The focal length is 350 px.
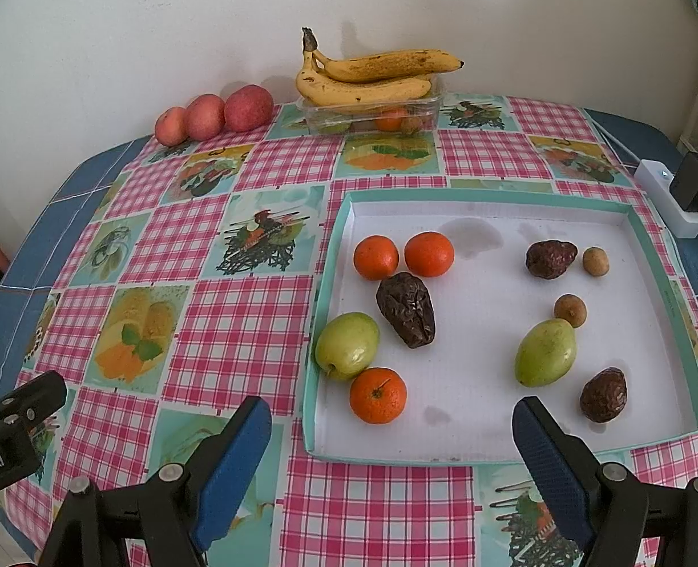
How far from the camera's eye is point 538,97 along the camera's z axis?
46.1cm

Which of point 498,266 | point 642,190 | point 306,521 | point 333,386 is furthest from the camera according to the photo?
point 642,190

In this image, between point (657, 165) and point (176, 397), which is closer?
point (176, 397)

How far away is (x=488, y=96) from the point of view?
466mm

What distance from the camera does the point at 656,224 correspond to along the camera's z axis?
271mm

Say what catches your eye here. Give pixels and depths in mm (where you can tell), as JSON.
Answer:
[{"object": "dark wrinkled fruit", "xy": [407, 308], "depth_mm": 236}, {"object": "tray", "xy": [329, 326], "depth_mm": 229}, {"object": "clear box", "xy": [374, 117]}]

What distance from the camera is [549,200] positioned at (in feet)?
0.934

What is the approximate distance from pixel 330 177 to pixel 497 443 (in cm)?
30.5

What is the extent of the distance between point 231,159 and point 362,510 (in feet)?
1.438

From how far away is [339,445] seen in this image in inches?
8.36

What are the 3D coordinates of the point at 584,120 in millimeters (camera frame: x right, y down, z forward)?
(354, -264, 412)

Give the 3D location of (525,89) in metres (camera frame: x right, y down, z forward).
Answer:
(0.276, -0.326, 0.457)

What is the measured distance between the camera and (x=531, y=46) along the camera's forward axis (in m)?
0.399

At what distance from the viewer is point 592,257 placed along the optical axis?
0.799 feet

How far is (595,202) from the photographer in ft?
0.892

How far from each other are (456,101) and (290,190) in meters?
0.300

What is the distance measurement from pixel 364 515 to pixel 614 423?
0.185m
